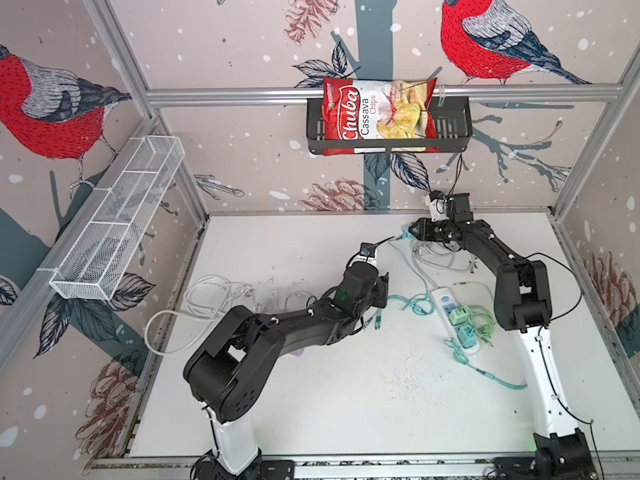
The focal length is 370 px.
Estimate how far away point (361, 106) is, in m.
0.903
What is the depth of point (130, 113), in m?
0.946
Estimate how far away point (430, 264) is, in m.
1.111
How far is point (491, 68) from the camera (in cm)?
95.1
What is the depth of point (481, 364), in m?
0.902
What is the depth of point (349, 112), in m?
0.914
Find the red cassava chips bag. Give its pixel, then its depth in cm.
(352, 108), 90.7 cm
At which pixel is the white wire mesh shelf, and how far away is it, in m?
(118, 216), 0.807 m
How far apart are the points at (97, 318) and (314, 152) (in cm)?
61.4
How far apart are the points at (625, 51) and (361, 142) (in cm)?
67.6
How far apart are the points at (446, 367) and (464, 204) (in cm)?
41.3
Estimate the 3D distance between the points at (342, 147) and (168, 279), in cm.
66.6
